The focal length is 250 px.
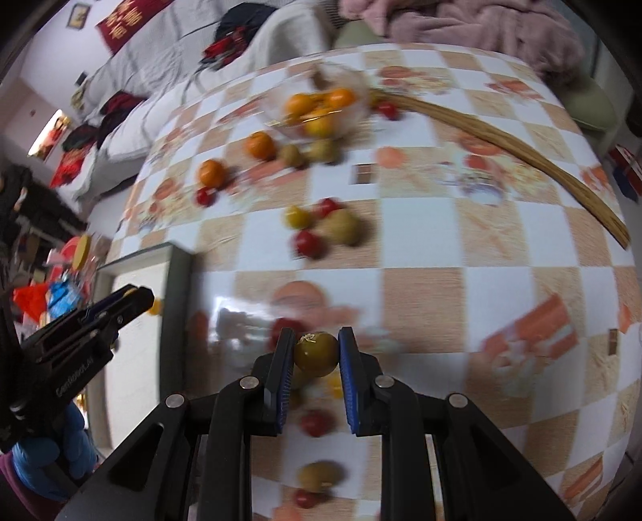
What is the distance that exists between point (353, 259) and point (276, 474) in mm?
196

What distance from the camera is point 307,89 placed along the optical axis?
260 millimetres

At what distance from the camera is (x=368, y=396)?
6.9 cm

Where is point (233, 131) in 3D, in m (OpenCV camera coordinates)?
(-0.122, -0.213, 0.310)

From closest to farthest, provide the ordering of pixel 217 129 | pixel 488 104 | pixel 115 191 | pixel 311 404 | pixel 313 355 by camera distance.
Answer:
1. pixel 313 355
2. pixel 311 404
3. pixel 488 104
4. pixel 217 129
5. pixel 115 191

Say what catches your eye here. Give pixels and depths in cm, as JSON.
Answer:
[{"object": "small olive-green fruit", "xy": [316, 354], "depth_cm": 10.8}]

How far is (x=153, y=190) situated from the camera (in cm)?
33.6

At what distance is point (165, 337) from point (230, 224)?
13.3 centimetres

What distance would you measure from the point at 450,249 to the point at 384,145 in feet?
0.415

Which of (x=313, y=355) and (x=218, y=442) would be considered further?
(x=313, y=355)

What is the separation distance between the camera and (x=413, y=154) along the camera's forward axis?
20.7 cm

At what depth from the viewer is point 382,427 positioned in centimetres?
6.1

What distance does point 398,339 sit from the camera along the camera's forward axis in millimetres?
165

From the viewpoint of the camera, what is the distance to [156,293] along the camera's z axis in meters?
0.251

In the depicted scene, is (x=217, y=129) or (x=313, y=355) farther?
(x=217, y=129)

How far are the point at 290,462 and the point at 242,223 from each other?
229 millimetres

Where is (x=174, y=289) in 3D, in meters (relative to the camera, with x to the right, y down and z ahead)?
(-0.140, 0.016, 0.217)

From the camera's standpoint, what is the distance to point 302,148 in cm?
24.5
